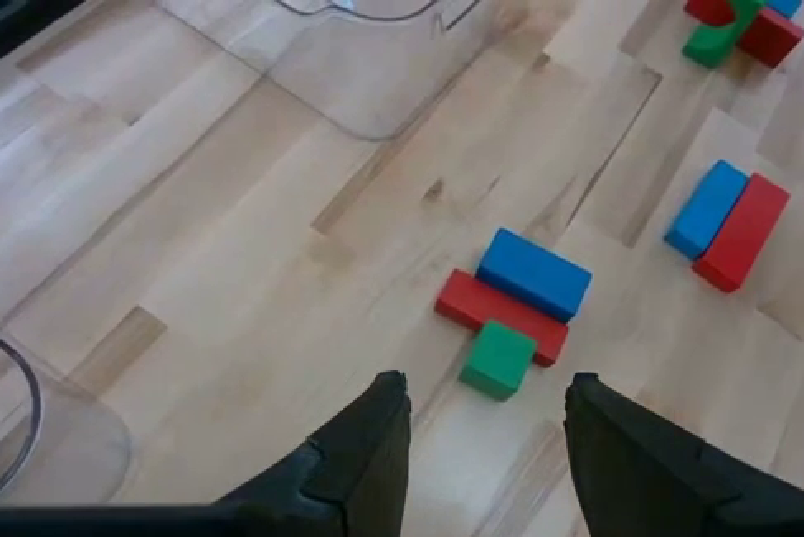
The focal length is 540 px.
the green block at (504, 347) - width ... 1 inch
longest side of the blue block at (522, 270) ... 2 inches
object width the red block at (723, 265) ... 1 inch
